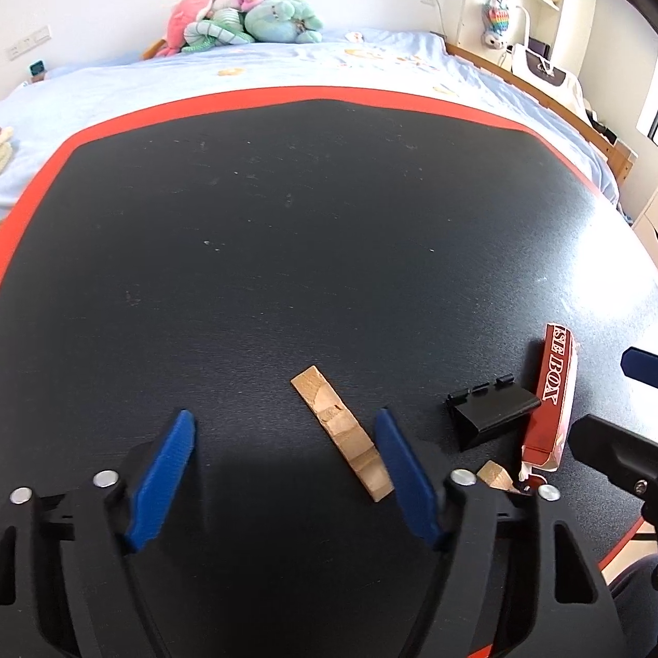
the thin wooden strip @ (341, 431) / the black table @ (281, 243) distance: 10 cm.
